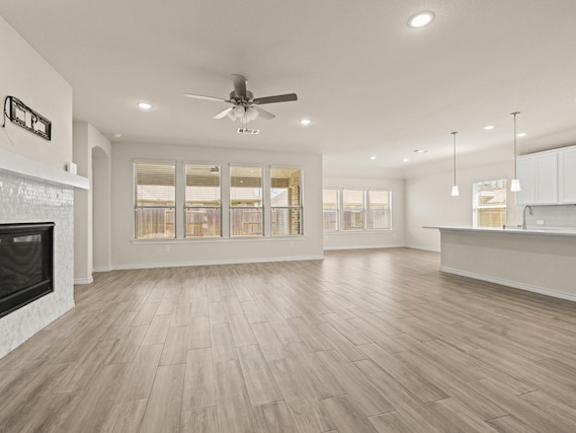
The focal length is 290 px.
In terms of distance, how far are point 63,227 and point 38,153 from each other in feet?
3.12

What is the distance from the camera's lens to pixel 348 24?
8.49ft

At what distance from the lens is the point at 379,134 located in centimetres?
615

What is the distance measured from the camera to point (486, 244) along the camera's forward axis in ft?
17.2

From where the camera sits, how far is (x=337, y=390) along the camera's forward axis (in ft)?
6.34

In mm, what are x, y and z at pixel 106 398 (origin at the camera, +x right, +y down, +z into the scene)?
(-1163, 1162, 1849)

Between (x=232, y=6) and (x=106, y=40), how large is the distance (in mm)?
1361

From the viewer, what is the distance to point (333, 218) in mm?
10291

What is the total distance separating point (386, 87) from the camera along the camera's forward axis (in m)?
3.86

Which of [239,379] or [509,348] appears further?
[509,348]

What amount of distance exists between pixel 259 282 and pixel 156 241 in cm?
306

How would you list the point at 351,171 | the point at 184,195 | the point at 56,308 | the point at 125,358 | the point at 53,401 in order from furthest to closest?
the point at 351,171
the point at 184,195
the point at 56,308
the point at 125,358
the point at 53,401

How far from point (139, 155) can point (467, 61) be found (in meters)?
6.38

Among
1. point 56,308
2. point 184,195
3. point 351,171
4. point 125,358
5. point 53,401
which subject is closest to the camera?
point 53,401

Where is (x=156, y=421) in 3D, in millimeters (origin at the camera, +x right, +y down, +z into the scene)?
(-742, 1152, 1630)

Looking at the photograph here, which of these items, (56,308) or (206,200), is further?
(206,200)

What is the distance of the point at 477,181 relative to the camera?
27.8ft

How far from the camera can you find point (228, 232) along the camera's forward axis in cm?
722

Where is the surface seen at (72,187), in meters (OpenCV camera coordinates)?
(-2.83, -0.39, 3.77)

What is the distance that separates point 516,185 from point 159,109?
20.2 feet

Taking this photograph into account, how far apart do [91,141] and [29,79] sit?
8.61ft

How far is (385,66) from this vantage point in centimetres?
331

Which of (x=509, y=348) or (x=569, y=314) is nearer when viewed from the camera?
(x=509, y=348)
